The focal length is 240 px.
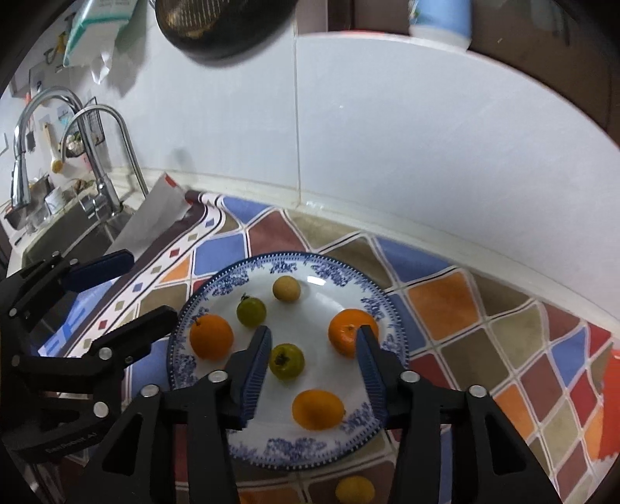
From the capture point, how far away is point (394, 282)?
0.250m

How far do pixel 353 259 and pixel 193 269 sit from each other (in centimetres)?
19.7

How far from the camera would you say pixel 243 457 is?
0.418 ft

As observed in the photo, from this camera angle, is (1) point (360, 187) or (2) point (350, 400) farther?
(1) point (360, 187)

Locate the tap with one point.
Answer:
(99, 169)

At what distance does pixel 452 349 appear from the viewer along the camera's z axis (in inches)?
7.78

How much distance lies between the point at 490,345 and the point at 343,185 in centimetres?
24.1

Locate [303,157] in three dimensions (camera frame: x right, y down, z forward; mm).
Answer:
(-11, -122, 249)

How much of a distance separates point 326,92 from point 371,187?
0.110m

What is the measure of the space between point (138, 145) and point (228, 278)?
0.425 metres

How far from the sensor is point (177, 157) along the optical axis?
0.341 meters

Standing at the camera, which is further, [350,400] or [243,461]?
[350,400]

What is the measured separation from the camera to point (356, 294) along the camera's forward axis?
0.775 ft

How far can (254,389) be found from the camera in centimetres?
8.0

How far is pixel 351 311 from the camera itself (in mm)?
192

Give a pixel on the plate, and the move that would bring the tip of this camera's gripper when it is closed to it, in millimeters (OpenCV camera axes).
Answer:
(388, 310), offset (70, 6, 89)

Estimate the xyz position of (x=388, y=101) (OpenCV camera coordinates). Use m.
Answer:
(0.066, -0.145, 0.167)

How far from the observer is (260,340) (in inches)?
4.04

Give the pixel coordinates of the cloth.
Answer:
[484,310]

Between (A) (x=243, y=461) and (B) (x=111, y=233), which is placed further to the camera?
(B) (x=111, y=233)
